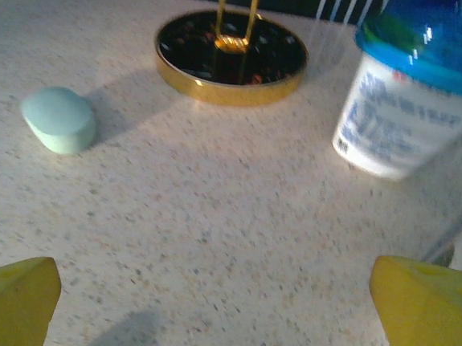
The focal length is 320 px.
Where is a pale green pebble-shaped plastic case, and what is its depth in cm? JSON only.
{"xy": [59, 115], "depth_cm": 22.0}
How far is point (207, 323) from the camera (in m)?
0.164
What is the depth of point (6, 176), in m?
0.214
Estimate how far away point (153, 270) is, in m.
0.180
